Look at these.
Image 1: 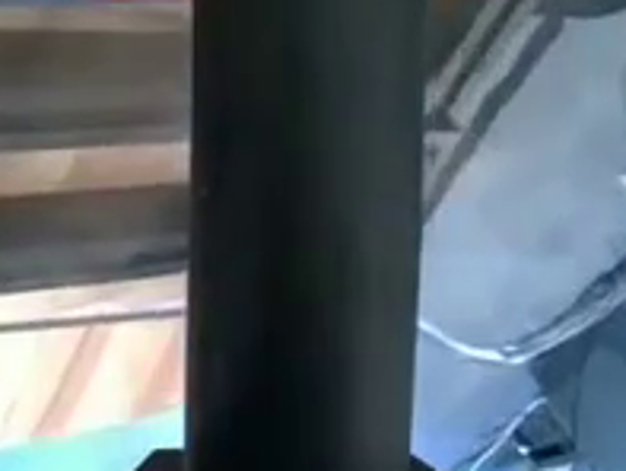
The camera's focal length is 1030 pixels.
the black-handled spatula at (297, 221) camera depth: 8.2 centimeters
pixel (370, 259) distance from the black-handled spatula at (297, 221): 0.7 centimeters
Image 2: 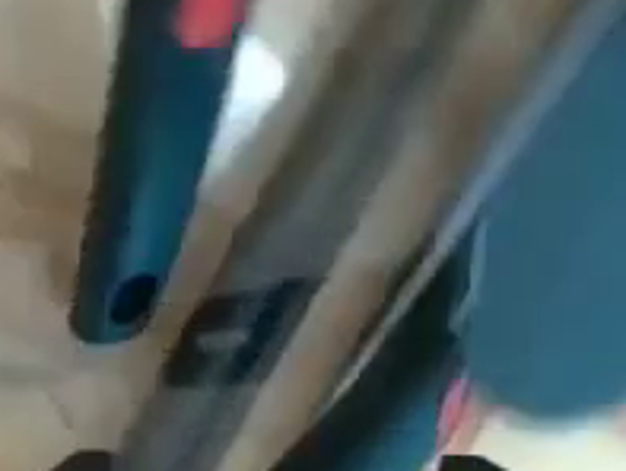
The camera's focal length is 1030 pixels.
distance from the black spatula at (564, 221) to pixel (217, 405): 11.8 centimeters
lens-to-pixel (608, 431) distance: 36.0 centimeters
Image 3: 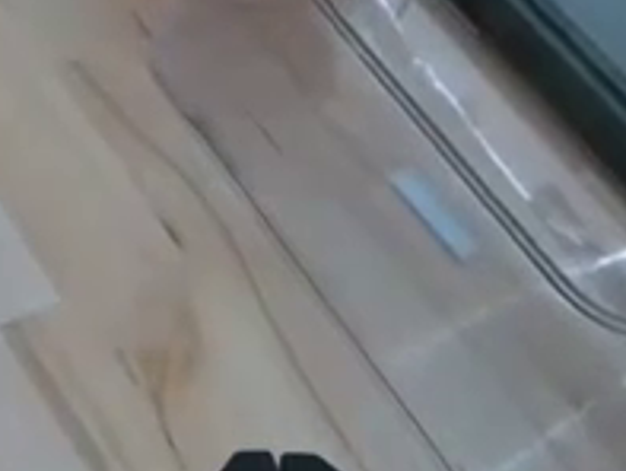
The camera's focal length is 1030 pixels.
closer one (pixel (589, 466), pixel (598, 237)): pixel (589, 466)
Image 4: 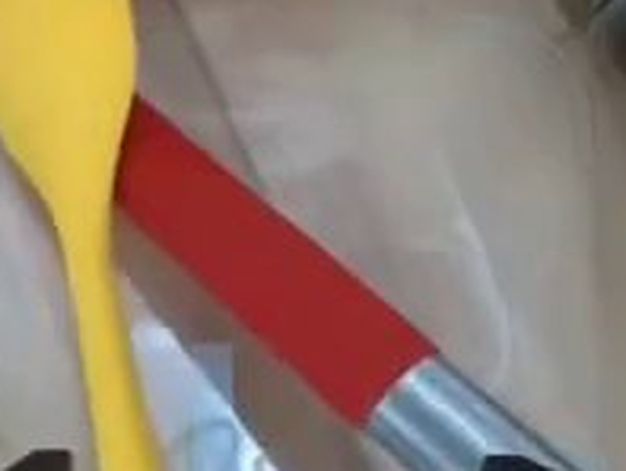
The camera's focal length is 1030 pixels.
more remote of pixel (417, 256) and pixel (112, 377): pixel (417, 256)
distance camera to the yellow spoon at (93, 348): 20.0 centimeters
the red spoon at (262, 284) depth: 19.1 centimeters
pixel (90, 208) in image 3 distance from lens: 31.6 centimeters
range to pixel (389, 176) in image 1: 8.4 centimeters
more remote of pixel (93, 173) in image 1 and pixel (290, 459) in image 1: pixel (93, 173) in image 1
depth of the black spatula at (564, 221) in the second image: 31.9 centimeters
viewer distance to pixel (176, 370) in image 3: 29.1 centimeters
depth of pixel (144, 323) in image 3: 29.7 centimeters
